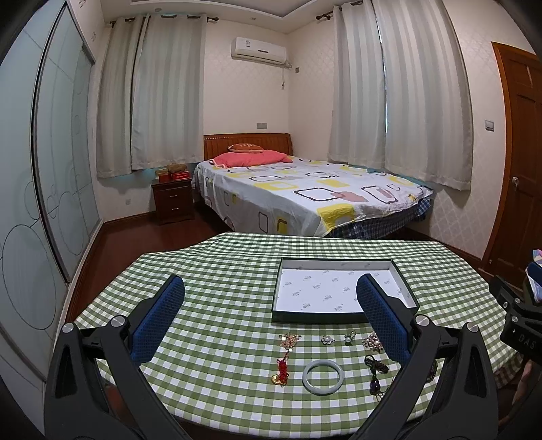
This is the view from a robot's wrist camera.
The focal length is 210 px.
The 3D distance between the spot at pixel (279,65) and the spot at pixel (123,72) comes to 231 cm.
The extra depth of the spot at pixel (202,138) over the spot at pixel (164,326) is 227 cm.
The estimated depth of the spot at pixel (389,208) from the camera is 112 cm.
